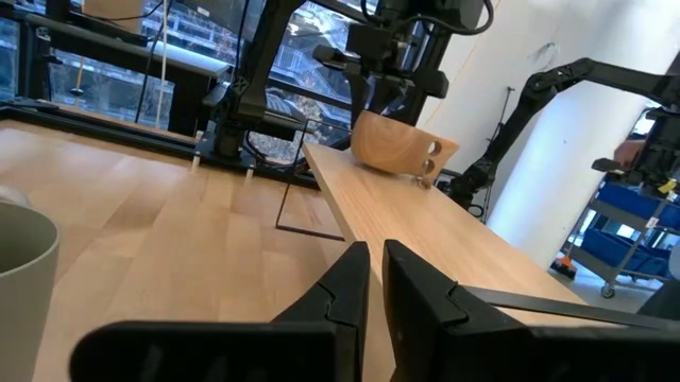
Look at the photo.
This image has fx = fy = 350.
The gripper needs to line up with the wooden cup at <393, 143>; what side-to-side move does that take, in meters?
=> The sideways correction needed to align the end effector with the wooden cup at <393, 143> is 0.055 m right.
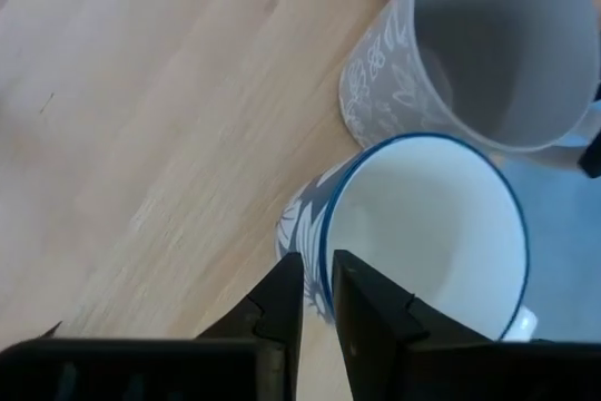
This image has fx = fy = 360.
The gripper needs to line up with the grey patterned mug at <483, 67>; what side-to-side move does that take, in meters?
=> The sideways correction needed to align the end effector with the grey patterned mug at <483, 67> is 0.116 m right.
